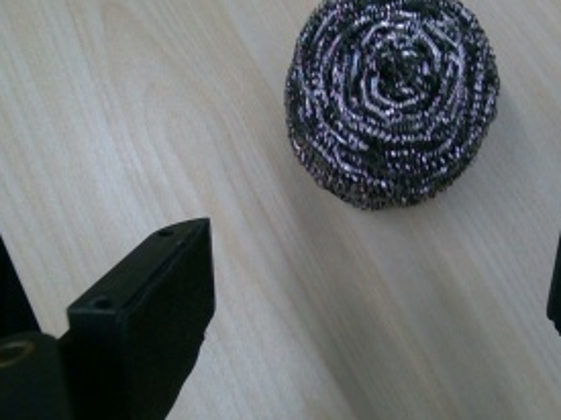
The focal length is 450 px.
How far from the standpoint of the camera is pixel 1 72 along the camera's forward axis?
6.90 inches

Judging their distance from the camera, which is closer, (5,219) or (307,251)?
(307,251)

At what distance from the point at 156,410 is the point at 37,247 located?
0.11 metres

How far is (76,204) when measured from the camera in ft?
0.53

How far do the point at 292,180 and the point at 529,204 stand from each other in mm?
77

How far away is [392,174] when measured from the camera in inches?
4.32

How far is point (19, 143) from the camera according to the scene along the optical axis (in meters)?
0.17

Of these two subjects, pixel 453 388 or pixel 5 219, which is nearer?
pixel 453 388

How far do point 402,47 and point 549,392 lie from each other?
4.32 inches

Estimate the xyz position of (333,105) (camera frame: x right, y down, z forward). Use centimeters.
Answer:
(1.4, -2.7, 11.1)

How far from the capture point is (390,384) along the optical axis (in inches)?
5.27

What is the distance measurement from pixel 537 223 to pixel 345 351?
0.07 m

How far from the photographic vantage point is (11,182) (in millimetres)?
167

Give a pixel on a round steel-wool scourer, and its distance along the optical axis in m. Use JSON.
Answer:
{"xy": [392, 94], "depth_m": 0.108}

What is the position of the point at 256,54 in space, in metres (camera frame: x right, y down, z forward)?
(-0.008, -0.055, 0.158)

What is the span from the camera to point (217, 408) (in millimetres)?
143

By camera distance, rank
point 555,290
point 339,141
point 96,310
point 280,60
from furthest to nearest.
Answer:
point 280,60, point 339,141, point 555,290, point 96,310

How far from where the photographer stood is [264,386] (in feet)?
0.46
